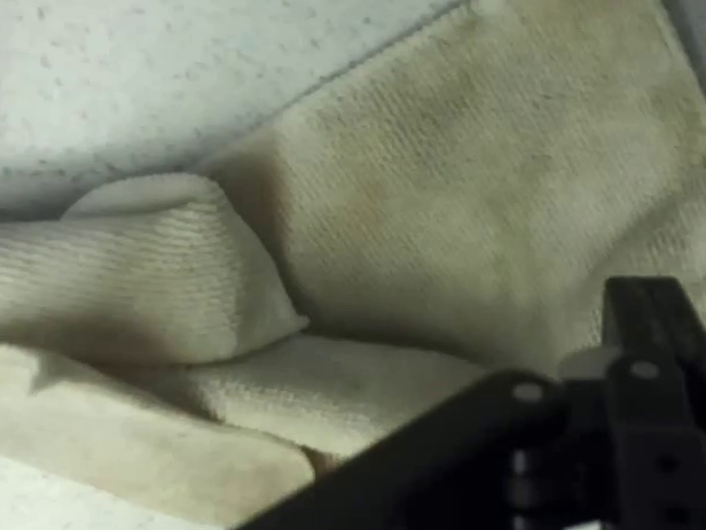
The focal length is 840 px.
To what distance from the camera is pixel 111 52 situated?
21.3 cm

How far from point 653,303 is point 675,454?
56 mm

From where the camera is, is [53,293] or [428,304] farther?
[428,304]

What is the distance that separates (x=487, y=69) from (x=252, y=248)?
7.6cm

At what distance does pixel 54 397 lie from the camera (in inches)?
8.78

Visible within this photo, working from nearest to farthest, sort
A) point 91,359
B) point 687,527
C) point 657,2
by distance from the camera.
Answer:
point 687,527, point 657,2, point 91,359

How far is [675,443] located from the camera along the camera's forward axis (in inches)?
3.84

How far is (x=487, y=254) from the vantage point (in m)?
0.236

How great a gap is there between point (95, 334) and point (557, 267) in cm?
12.3

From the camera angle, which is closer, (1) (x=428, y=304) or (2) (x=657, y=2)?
(2) (x=657, y=2)

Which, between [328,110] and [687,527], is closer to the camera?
[687,527]

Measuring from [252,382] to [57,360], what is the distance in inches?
1.81

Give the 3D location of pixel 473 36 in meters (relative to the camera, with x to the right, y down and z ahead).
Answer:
(0.030, -0.057, 0.206)

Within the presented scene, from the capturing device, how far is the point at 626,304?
0.148 meters

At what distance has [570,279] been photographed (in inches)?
9.41

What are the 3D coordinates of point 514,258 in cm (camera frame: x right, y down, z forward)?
(4.6, -0.2, 23.6)

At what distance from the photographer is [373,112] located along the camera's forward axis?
0.703 ft

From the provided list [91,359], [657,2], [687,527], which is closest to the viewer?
[687,527]

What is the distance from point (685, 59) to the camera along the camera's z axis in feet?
0.675

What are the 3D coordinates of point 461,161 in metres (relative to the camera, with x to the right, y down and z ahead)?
(0.029, -0.028, 0.221)

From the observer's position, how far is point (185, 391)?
0.225 meters

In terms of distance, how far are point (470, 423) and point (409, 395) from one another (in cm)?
11.5

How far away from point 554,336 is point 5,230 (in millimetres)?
149
